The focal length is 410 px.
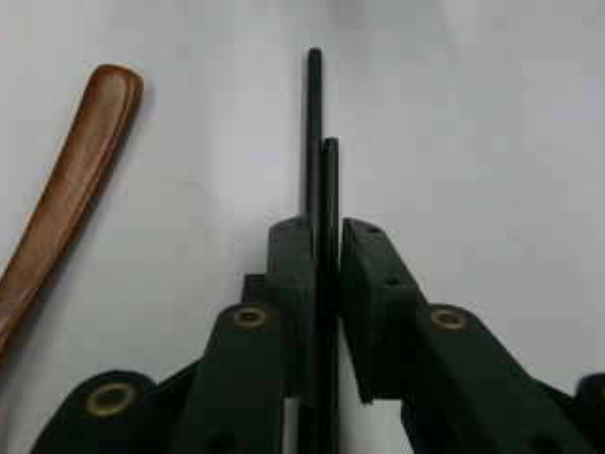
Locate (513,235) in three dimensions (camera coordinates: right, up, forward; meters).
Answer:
(0.061, -0.002, 0.120)

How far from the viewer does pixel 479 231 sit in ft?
0.393

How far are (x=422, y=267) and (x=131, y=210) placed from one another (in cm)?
8.4

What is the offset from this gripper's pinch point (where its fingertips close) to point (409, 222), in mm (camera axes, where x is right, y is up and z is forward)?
(25, 9, 6)

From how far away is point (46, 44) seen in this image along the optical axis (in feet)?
0.428

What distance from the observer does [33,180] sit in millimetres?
118

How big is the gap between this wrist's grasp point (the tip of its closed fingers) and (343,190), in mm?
19

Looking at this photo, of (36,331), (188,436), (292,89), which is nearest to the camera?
(188,436)

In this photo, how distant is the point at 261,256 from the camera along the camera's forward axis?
11.5cm

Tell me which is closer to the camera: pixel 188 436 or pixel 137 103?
pixel 188 436

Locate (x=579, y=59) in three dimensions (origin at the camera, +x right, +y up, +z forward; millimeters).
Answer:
(91, 55, 137)

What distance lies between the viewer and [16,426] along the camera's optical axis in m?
0.100

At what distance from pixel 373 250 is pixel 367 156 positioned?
1.94 inches

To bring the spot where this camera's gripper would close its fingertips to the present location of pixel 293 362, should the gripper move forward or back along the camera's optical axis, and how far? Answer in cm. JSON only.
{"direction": "back", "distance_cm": 4.0}

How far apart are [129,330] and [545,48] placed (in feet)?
0.513

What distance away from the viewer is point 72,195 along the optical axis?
0.110 metres

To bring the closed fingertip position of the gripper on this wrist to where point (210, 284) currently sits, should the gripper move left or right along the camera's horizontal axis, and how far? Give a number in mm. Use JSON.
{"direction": "left", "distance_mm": 31}

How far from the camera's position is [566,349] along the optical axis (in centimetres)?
11.2

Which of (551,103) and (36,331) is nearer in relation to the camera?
(36,331)

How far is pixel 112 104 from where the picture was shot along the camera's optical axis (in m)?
0.118

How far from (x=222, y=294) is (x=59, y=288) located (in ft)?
0.147

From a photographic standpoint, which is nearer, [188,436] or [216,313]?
[188,436]

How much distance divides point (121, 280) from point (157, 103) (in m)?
0.056

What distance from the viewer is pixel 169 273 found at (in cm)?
11.2

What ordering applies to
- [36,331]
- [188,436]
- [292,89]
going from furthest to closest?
[292,89] → [36,331] → [188,436]

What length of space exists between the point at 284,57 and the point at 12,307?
0.348ft

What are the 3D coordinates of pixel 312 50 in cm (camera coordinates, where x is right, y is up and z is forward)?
(0.3, 5.7, 13.3)
